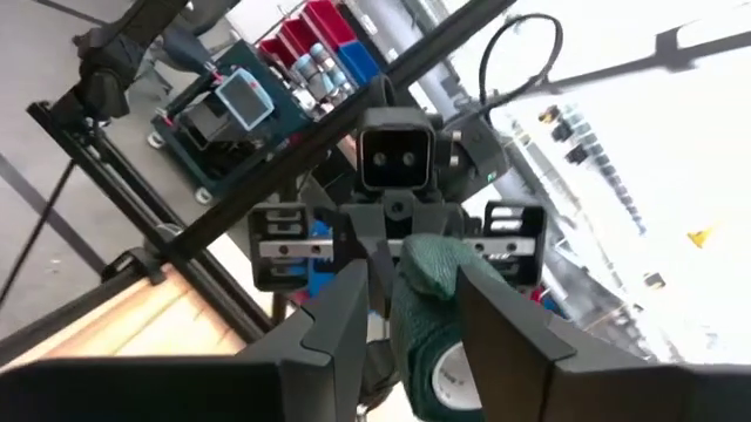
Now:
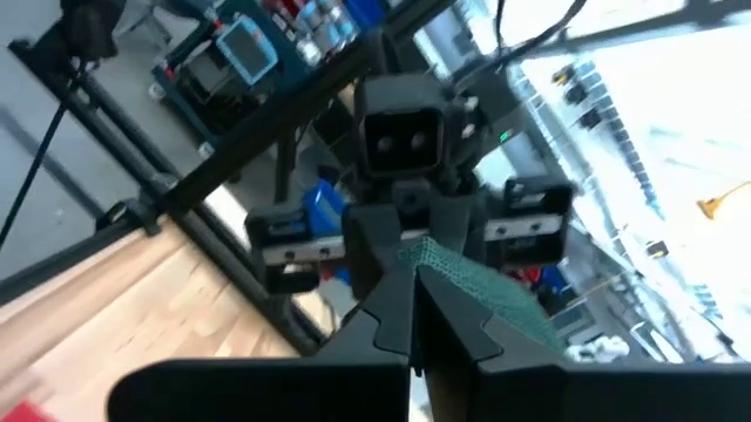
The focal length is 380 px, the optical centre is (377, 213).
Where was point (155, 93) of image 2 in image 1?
[154, 141]
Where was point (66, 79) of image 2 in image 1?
[79, 136]
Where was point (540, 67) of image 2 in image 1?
[527, 107]
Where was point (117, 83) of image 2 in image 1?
[118, 132]
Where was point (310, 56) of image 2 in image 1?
[305, 103]
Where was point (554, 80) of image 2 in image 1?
[540, 119]
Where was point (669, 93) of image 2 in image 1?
[649, 129]
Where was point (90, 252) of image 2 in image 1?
[99, 302]
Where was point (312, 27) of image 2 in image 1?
[306, 77]
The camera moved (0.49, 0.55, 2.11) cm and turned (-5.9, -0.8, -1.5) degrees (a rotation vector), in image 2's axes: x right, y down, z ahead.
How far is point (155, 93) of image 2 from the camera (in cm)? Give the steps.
In image 1: (154, 141)
Lens distortion: small
Corrected for the turn = (154, 141) rotated by (5.9, 0.8, 1.5) degrees = (158, 94)
Shift in x = 158 - 155 = 3 px, too small to triangulate
Estimated depth ≈ 222.6 cm
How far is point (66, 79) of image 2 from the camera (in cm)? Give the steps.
In image 1: (79, 136)
Lens distortion: small
Corrected for the turn = (79, 136) rotated by (5.9, 0.8, 1.5) degrees = (82, 87)
Shift in x = 82 - 66 = 16 px
Pixels from centre = 82 - 377 = -295 px
Depth = (focal length · move right - pixels from centre · move ahead) / shift = (380 · 0.49 - (-295) · 2.11) / 16 = (186.2 - (-622.45)) / 16 = 808.65 / 16 = 50.5 cm
